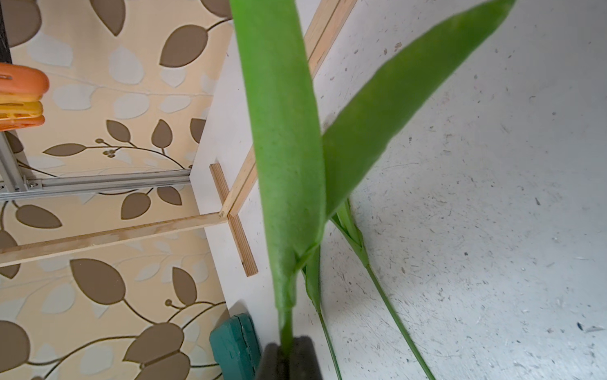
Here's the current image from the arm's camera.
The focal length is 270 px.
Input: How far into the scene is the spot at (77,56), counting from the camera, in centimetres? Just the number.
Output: 47.0
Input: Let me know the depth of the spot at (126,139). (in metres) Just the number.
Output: 0.673
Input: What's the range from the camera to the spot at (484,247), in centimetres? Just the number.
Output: 24.5
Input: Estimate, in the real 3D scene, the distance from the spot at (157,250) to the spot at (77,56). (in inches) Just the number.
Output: 18.9
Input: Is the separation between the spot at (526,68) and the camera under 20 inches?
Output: yes
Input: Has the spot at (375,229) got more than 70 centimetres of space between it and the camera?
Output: no
